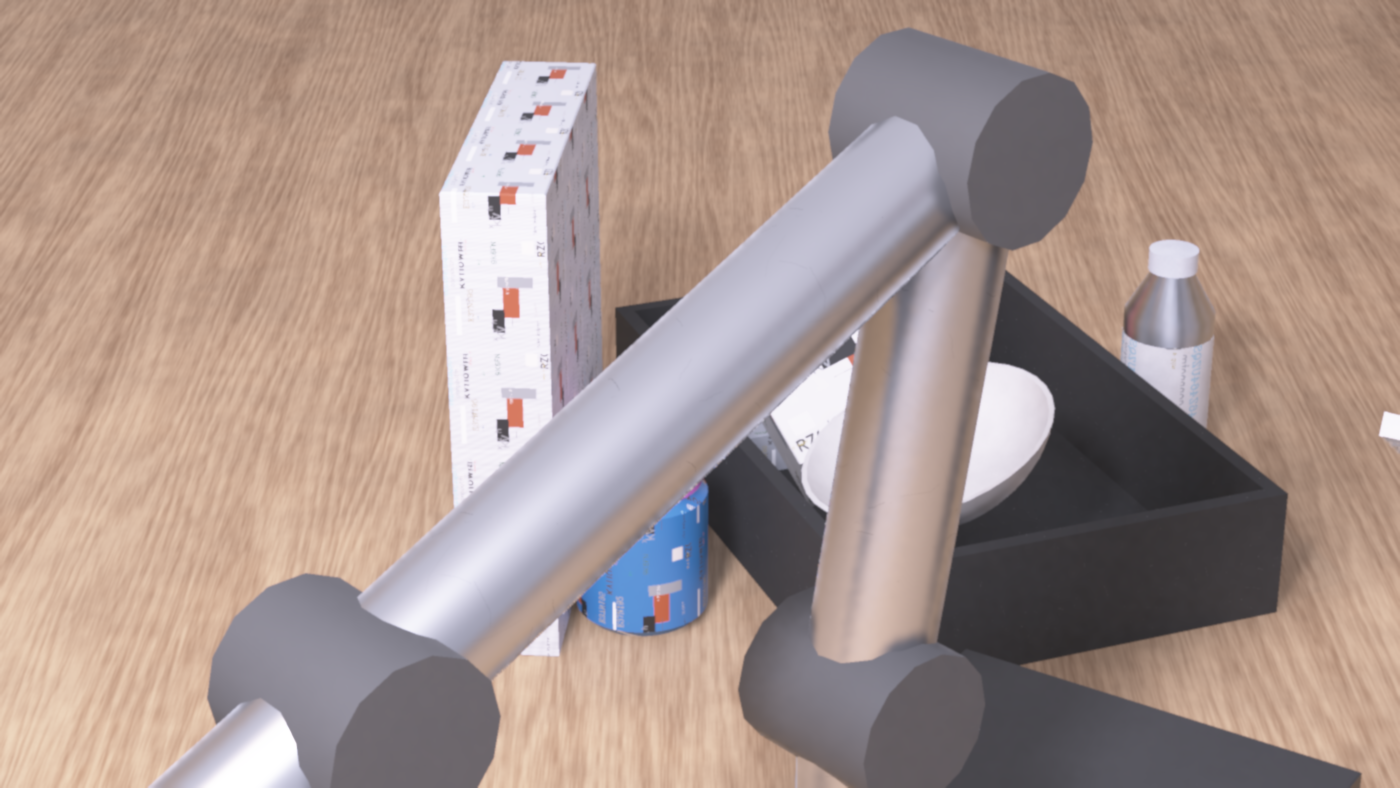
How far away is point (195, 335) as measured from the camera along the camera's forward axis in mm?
1904

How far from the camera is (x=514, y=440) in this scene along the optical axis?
4.768ft

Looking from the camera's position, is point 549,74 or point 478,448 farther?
point 549,74

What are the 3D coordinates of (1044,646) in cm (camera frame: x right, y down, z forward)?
(18.7, 13.7, 149.9)

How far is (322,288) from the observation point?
197.9cm

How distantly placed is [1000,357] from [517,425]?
1.550 ft

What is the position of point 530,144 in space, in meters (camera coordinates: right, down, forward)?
(-0.090, -0.132, 1.461)

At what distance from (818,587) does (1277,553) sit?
495 mm

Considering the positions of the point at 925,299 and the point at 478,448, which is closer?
the point at 925,299

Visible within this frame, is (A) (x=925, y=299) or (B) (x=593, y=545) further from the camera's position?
(A) (x=925, y=299)

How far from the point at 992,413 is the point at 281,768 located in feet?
2.461

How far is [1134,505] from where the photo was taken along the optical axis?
166.2cm

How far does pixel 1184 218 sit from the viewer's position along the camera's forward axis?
6.879 ft

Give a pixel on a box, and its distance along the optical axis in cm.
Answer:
(522,270), 141.2 cm

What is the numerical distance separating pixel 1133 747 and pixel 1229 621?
0.738 feet

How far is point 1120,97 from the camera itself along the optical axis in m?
2.352

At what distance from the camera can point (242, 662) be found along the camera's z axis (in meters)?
0.933

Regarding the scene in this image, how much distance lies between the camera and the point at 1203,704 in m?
1.461
